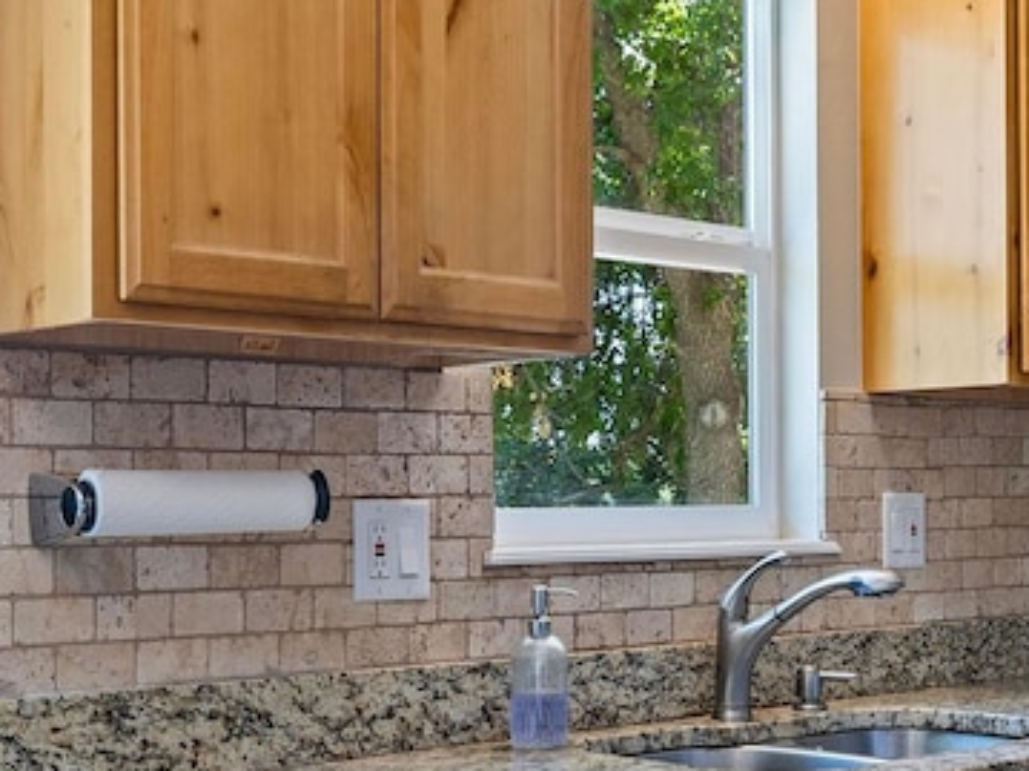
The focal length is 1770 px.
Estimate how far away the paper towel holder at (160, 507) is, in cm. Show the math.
Edge pixels: (28, 511), (331, 495)
Real span ≈ 33.5 cm
Apparent span = √((331 − 28)² + (511 − 495)²) = 303 px
Depth = focal length × real span ÷ apparent span = 1770 × 33.5 ÷ 303 = 195.7 cm
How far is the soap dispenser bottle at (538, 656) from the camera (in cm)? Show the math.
Edge pixels: (543, 582), (537, 749)
Real span ≈ 21.9 cm
Apparent span = √((543 − 537)² + (749 − 582)²) = 167 px
Depth = focal length × real span ÷ apparent span = 1770 × 21.9 ÷ 167 = 232.1 cm
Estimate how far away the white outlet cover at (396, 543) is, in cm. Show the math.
Edge pixels: (389, 498), (389, 601)
Real span ≈ 13.4 cm
Apparent span = 601 − 498 = 103 px
Depth = focal length × real span ÷ apparent span = 1770 × 13.4 ÷ 103 = 230.3 cm
